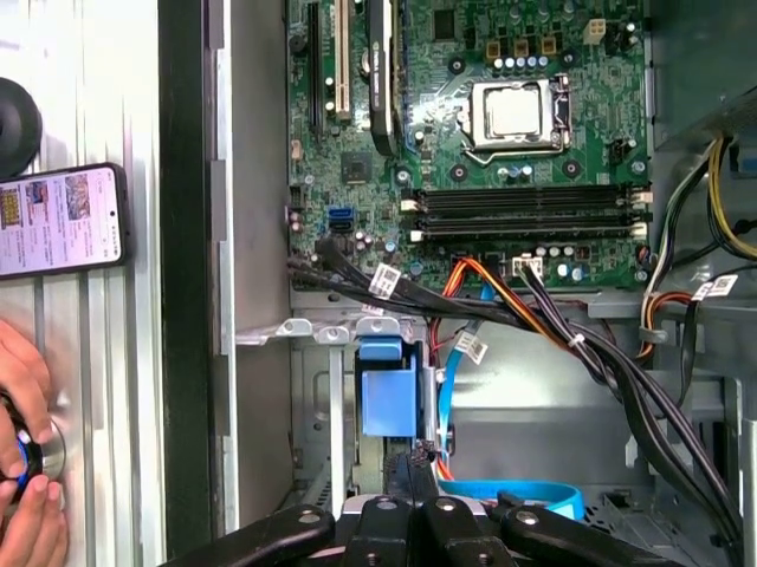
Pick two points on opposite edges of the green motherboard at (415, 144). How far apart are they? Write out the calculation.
Actual size ≈ 24.4 cm
Edges: (290, 144), (646, 144)
Apparent size = 646 - 290 = 356 px
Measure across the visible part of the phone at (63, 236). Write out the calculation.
Actual size ≈ 8.0 cm
Edges: (57, 171), (67, 272)
Apparent size = √((67 - 57)² + (272 - 171)²) = 101 px
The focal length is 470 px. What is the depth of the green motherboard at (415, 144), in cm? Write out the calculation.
Depth = focal length × actual size / apparent size = 470 × 24.4 / 356 = 32.2 cm
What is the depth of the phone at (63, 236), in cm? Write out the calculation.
Depth = focal length × actual size / apparent size = 470 × 8.0 / 101 = 37.2 cm
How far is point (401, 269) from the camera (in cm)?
32.8
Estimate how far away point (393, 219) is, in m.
0.328
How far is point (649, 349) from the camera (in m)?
0.284
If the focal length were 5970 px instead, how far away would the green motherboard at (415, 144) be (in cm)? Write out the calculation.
Depth = focal length × actual size / apparent size = 5970 × 24.4 / 356 = 409.2 cm
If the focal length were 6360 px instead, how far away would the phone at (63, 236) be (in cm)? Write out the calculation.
Depth = focal length × actual size / apparent size = 6360 × 8.0 / 101 = 503.8 cm
